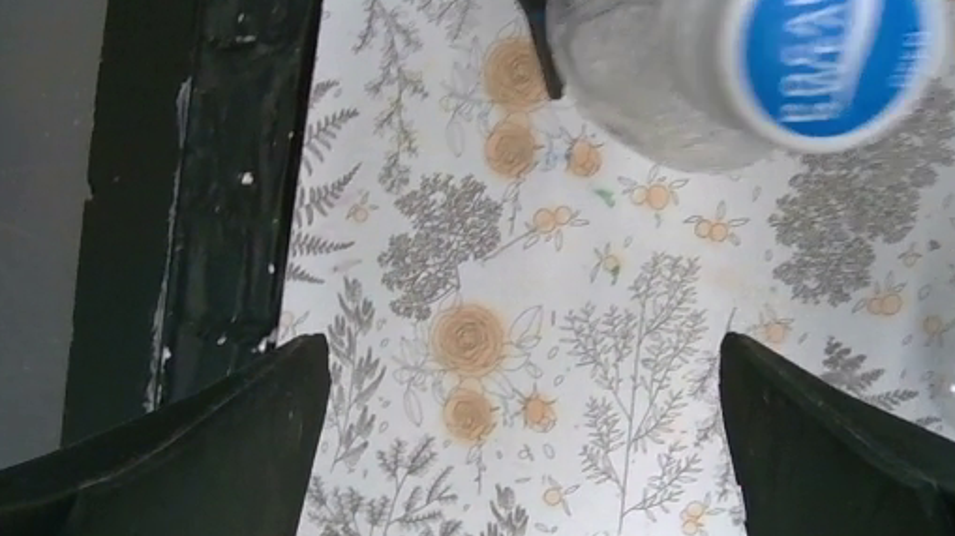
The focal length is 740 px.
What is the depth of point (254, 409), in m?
0.110
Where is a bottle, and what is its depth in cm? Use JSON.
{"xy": [723, 29], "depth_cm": 9.4}
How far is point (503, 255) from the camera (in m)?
0.400
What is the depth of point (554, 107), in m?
0.393
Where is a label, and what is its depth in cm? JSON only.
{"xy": [835, 44], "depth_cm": 9.3}
